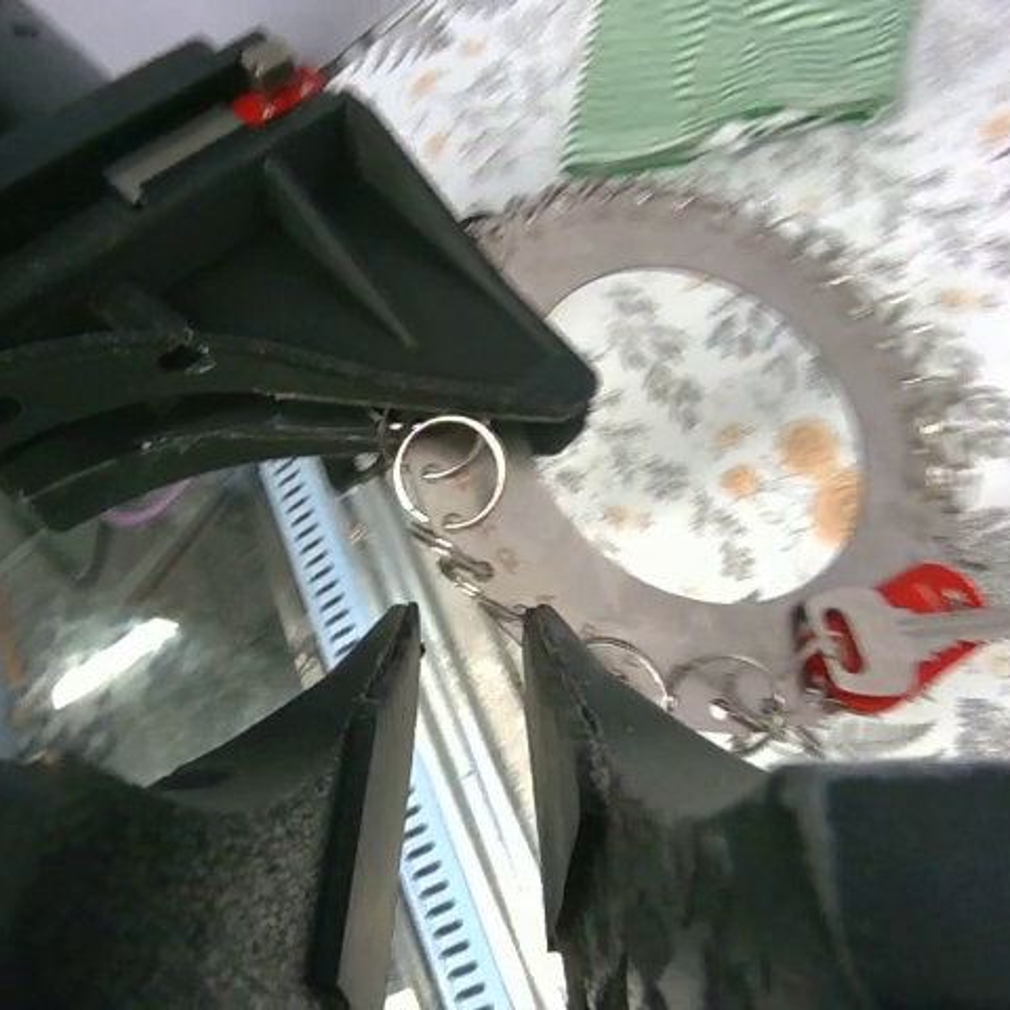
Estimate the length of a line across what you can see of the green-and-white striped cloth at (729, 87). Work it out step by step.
Real size ≈ 18.9 cm
Edges: (581, 87), (899, 87)
Size in pixels = 899 - 581 = 318 px
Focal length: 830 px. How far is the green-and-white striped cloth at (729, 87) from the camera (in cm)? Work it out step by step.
Distance from the camera = focal length × real size / size in pixels = 830 × 18.9 / 318 = 49.3 cm
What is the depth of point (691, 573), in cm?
44.1
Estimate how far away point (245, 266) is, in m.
0.165
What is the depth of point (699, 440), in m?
0.455
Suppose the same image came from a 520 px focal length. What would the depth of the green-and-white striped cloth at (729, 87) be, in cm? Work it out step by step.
Distance from the camera = focal length × real size / size in pixels = 520 × 18.9 / 318 = 30.9 cm
